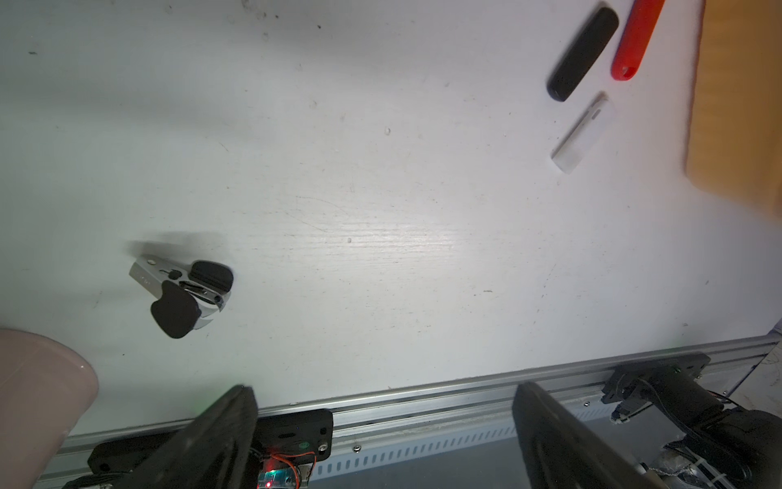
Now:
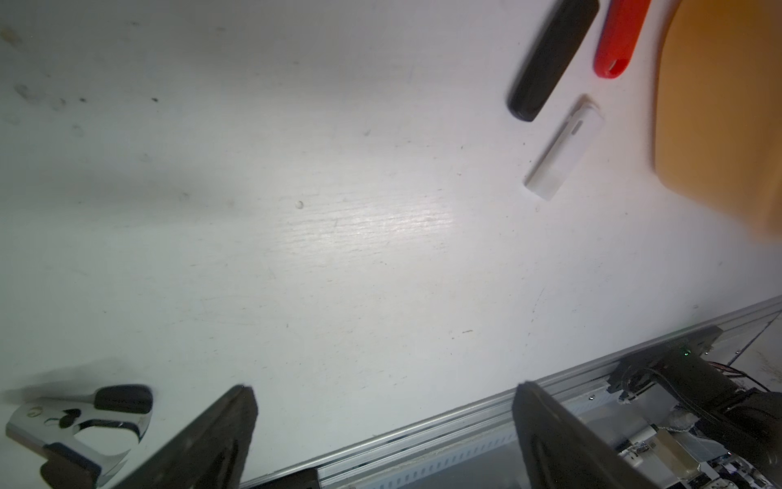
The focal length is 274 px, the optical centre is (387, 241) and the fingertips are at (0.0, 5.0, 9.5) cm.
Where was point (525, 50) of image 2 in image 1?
[564, 47]
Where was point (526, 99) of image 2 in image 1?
[561, 84]
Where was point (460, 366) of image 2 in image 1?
[476, 328]
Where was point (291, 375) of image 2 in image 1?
[339, 294]
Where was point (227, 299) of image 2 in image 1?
[314, 201]
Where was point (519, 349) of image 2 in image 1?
[527, 325]
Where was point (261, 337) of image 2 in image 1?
[328, 246]
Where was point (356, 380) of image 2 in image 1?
[389, 317]
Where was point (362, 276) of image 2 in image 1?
[416, 209]
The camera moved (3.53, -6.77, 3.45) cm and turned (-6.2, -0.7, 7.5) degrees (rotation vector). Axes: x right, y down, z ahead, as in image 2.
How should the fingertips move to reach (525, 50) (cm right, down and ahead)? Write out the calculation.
In image 1: (564, 47)
Lens distortion: small, but non-square pixels can throw off triangulation
Depth by eye ≈ 13.0 cm
Right of the camera ≈ 6.5 cm
Down from the camera ≈ -8.5 cm
From the fingertips = (right, down, depth) - fingertips = (6.5, -8.5, 13.0) - (0.0, 5.0, 9.5) = (6.5, -13.5, 3.5) cm
Between the fingers? no
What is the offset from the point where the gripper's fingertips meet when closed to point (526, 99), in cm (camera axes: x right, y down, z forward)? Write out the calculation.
In image 1: (561, 84)
Lens distortion: small
Corrected for the turn = (561, 84) rotated by (6.2, 0.7, -7.5) degrees = (554, 16)
Parallax in y = 16 - 99 = -83 px
Pixels from centre = 16 - 241 = -225 px
Depth = (focal length · move down - pixels from centre · move ahead) / parallax = (274 · (-6.77) - (-225) · 3.45) / (-83) = (-1854.98 - (-776.25)) / (-83) = -1078.73 / (-83) = 13.0 cm
Right of the camera ≈ 6.6 cm
Down from the camera ≈ -6.3 cm
From the fingertips = (right, down, depth) - fingertips = (6.6, -6.3, 13.0) - (0.0, 5.0, 9.5) = (6.6, -11.3, 3.5) cm
Between the fingers? no
